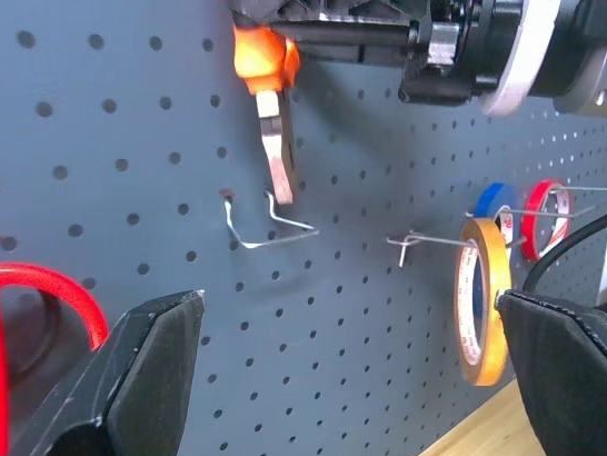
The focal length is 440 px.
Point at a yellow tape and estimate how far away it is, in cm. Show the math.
Pixel: (484, 355)
Opposite edges: (483, 219), (483, 385)
Span in the image = 385 − 219 = 166 px
Physical span ≈ 9.9 cm
Distance = focal length × physical span / span in the image = 440 × 9.9 / 166 = 26.2 cm
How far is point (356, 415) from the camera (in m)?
0.339
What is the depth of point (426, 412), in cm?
40.0
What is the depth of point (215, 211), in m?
0.228
